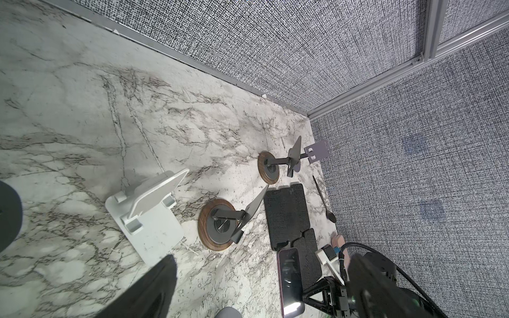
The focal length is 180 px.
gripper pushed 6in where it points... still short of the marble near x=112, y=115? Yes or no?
yes
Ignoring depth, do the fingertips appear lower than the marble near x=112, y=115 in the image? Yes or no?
Yes.
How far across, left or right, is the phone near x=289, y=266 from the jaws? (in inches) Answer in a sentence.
The left/right gap between the gripper fingers and the phone near x=289, y=266 measures 3.0in right.
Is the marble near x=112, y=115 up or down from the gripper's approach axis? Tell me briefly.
You'd move up.
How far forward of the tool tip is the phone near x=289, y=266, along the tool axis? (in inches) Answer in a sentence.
Only counting the approach direction, the phone near x=289, y=266 is forward of the fingertip plane by 9.9in.
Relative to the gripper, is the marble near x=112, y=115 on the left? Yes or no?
yes
